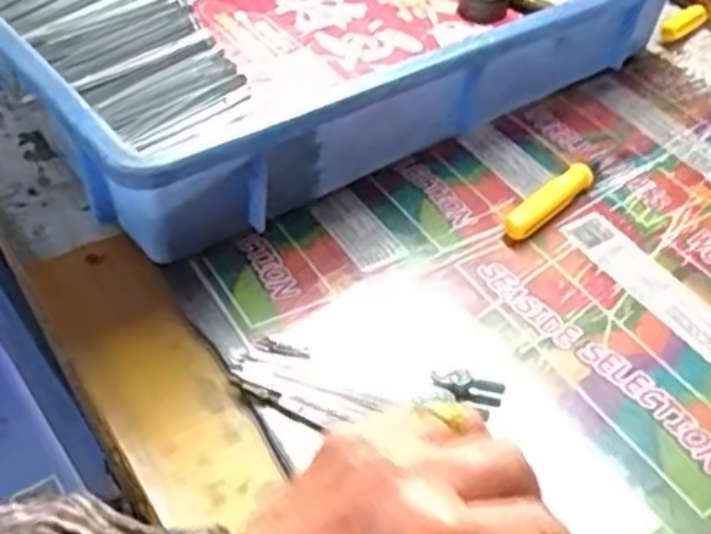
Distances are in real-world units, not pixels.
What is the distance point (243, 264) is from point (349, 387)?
9.8 centimetres

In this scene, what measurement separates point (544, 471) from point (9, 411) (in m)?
0.363

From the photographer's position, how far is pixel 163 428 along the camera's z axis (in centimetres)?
36.6

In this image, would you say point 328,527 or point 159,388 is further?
point 159,388

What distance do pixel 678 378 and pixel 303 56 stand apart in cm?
32.5

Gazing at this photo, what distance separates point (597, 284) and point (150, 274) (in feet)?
0.754

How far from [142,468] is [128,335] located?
0.073 m

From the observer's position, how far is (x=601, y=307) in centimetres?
43.2

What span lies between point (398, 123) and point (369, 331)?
0.406 ft

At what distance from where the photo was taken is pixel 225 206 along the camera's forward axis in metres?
0.417

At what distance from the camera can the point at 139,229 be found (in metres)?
0.406

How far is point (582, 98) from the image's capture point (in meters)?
0.570

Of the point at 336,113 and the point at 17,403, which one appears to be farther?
the point at 17,403

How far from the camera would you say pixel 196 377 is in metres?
0.386

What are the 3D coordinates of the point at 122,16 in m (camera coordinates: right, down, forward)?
(-0.134, -0.144, 0.478)

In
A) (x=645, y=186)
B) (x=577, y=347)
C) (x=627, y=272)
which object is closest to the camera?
(x=577, y=347)

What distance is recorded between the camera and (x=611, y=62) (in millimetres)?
582

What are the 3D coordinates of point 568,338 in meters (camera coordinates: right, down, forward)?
(0.104, 0.035, 0.415)

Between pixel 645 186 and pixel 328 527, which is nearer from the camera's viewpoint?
pixel 328 527

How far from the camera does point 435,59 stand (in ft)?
1.440

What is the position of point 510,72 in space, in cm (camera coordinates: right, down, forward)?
(9.2, -11.6, 49.7)

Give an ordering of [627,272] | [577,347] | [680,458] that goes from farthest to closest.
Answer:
[627,272] → [577,347] → [680,458]

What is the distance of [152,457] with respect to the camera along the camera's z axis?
355 mm
